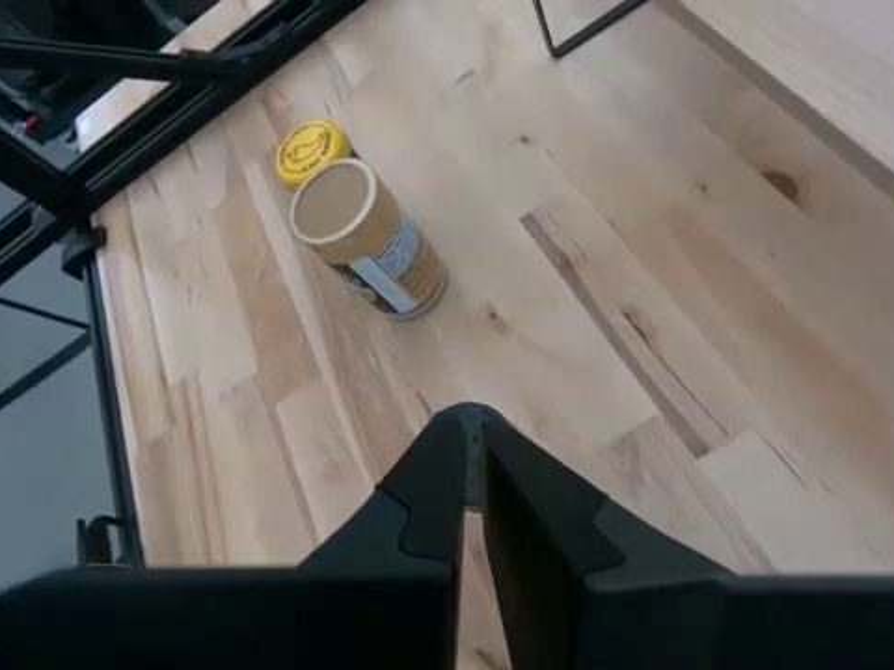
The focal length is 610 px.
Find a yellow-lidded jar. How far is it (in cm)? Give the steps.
Location: (315, 146)
Endpoints: (276, 169), (341, 132)
Size in pixels = √((341 - 276)² + (169 - 132)²) = 75 px
True size ≈ 4.7 cm
Depth = focal length × true size / size in pixels = 610 × 4.7 / 75 = 38.2 cm
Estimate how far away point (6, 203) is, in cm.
254.0
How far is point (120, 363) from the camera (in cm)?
54.1
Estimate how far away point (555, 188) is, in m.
0.421
